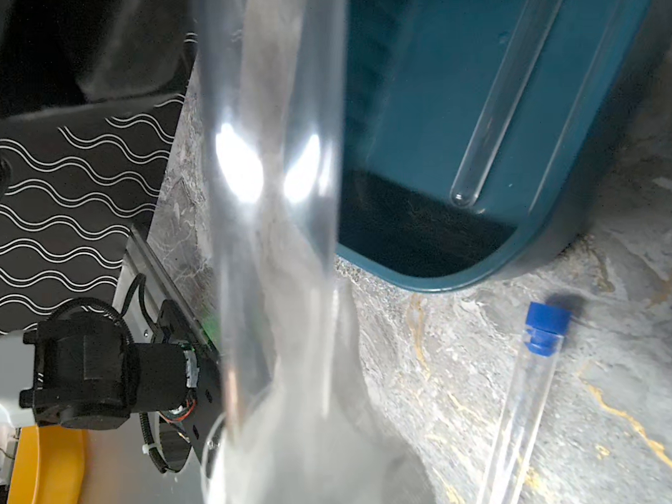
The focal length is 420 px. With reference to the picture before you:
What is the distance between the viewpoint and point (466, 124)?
238 millimetres

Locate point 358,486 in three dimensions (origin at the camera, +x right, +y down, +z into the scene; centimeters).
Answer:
(0.4, 4.0, 7.7)

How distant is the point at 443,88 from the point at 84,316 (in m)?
0.328

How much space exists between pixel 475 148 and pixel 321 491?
0.646 ft

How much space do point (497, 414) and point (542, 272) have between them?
0.066 m

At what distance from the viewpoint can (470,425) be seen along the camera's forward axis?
8.62 inches

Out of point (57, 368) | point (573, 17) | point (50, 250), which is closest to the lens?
point (573, 17)

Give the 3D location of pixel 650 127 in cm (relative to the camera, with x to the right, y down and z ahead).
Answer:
(12.4, -4.6, 18.6)

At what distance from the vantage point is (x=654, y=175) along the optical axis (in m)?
0.183

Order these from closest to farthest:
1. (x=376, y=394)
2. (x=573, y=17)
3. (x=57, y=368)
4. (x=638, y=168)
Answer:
(x=638, y=168) → (x=573, y=17) → (x=376, y=394) → (x=57, y=368)

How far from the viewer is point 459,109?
24.2 cm

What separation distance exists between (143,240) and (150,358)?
247 mm

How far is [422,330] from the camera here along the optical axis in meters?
0.245

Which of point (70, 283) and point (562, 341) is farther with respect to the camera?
point (70, 283)

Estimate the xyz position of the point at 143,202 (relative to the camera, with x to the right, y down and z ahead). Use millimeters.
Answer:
(-302, -73, 620)

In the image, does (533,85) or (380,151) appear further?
(380,151)

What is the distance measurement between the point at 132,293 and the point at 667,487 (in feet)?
1.916

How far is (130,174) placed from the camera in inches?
23.35

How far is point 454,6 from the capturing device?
0.253 metres

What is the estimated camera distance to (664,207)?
7.07 inches

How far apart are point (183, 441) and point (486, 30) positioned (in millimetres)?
406

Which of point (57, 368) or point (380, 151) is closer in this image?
point (380, 151)

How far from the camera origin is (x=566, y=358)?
0.195 metres
